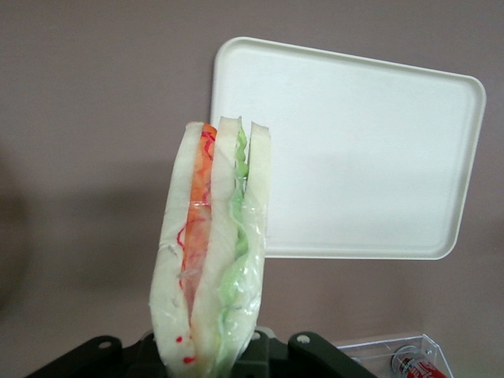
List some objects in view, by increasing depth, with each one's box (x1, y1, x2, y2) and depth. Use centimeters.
1. white rectangular tray: [211, 37, 486, 259]; 42.1 cm
2. clear plastic container: [338, 335, 454, 378]; 48.0 cm

